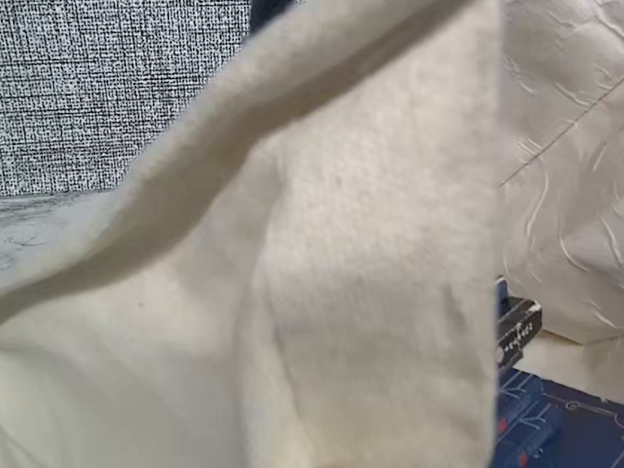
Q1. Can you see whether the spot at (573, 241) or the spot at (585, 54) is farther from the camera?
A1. the spot at (573, 241)

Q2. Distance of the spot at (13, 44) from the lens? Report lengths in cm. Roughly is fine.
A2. 48 centimeters

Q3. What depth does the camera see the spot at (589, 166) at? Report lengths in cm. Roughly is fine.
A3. 25 centimeters

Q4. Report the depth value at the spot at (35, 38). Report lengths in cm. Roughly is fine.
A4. 48 centimeters

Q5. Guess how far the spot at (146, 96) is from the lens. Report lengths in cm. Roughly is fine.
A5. 52 centimeters

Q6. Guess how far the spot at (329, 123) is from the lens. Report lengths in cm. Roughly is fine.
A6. 7 centimeters

